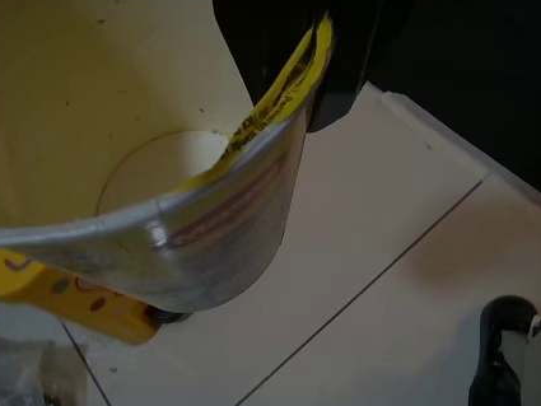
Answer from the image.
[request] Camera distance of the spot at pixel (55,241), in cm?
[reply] 6.0 cm
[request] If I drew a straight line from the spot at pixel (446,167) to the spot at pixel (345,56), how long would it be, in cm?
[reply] 63.8 cm
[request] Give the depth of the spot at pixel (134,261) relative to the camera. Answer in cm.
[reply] 7.2 cm
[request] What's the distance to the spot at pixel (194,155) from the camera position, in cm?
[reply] 15.5 cm
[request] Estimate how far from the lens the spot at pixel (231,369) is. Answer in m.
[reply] 0.633 m
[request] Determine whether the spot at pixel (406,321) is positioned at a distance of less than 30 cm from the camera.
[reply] nope
